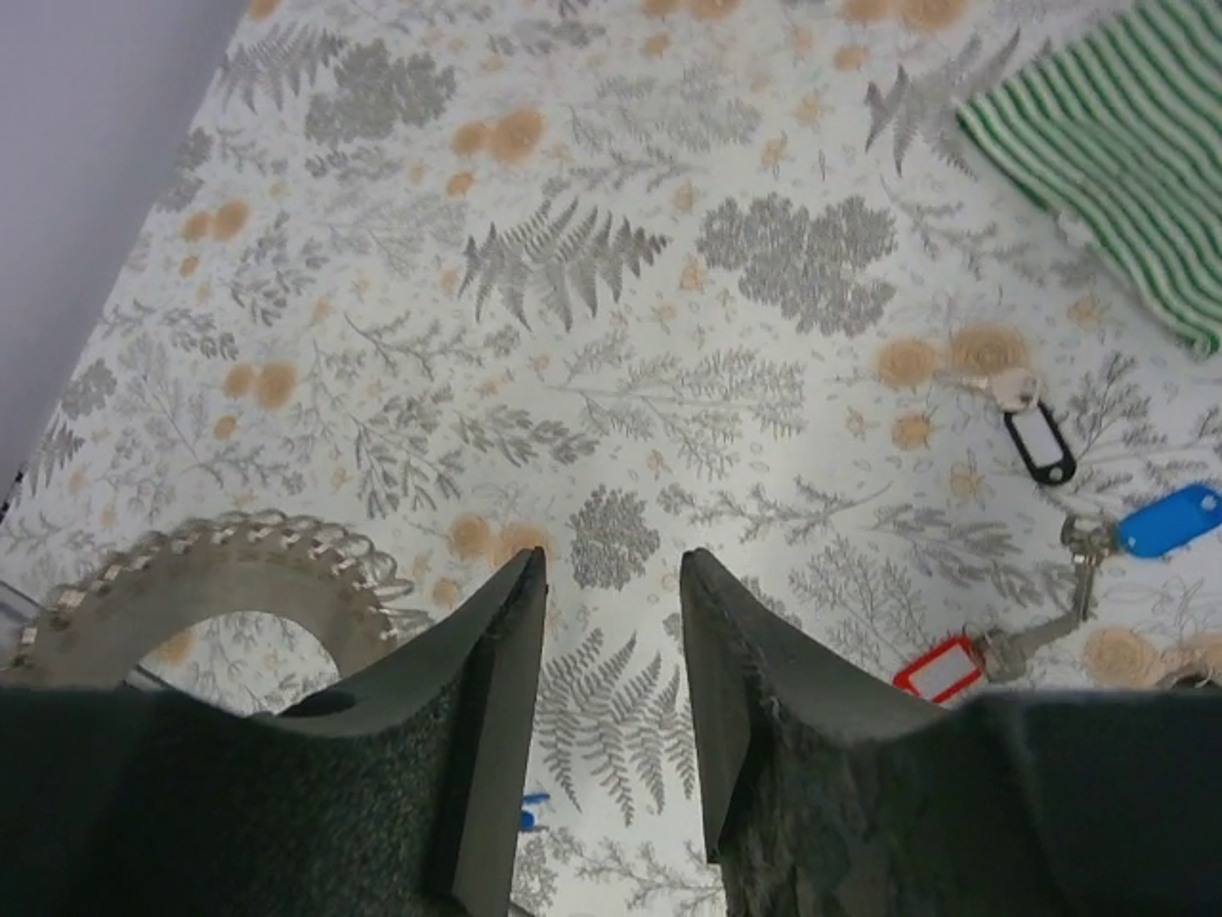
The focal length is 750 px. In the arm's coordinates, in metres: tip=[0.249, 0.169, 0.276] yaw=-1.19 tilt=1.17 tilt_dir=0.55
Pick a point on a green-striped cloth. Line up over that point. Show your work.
Green-striped cloth: pixel (1104, 128)
Going straight down, the gripper lands at: (808, 630)
Gap right in the picture ≈ 0.173 m
Gap up in the picture ≈ 0.256 m
Picture right, in the arm's axes = (cos(yaw), sin(yaw)) = (cos(-1.19), sin(-1.19)) = (0.372, -0.928)
Picture up, in the arm's axes = (-sin(yaw), cos(yaw)) = (0.928, 0.372)
Move = gap right × picture right + gap up × picture up = 0.173 × (0.372, -0.928) + 0.256 × (0.928, 0.372) = (0.302, -0.065) m
Target = tip + move = (0.249, 0.169) + (0.302, -0.065) = (0.551, 0.104) m
Length of the move = √(0.302² + (-0.065)²) = 0.309 m
Lined up before the move (within 0.02 m)? 0.309 ≥ 0.02, so no
